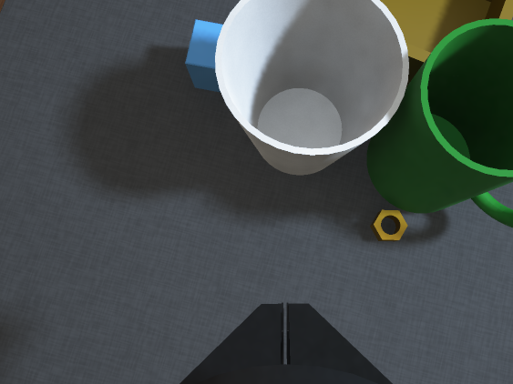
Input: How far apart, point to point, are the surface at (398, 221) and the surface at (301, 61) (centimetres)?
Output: 11.8 cm.
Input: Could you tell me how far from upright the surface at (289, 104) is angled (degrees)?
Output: 90 deg.
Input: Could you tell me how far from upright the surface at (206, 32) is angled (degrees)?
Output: 90 deg.
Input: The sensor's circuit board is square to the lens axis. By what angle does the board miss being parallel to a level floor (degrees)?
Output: 12 deg.
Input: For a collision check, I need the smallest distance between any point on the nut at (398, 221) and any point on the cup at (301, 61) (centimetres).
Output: 4.4 cm.
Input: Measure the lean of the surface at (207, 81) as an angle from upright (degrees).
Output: 0 deg.
